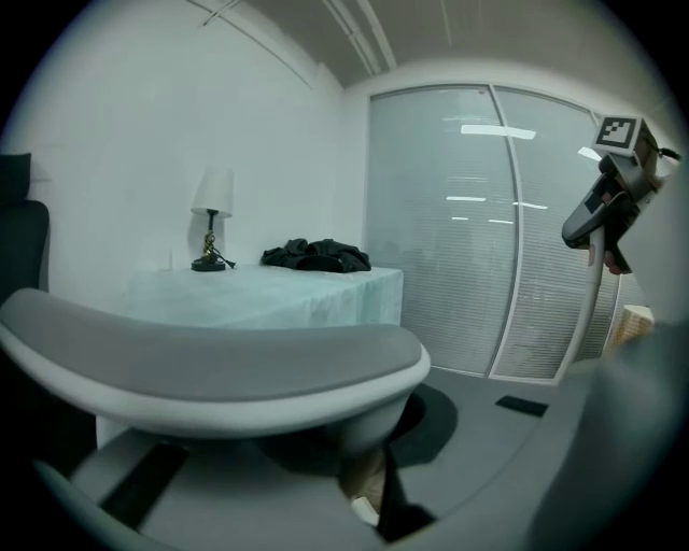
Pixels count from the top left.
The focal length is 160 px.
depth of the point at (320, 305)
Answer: About 0.299 metres.
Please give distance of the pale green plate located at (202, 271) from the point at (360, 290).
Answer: No pale green plate in view.
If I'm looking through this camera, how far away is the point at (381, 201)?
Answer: About 1.134 metres.
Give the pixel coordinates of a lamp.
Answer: (212, 221)
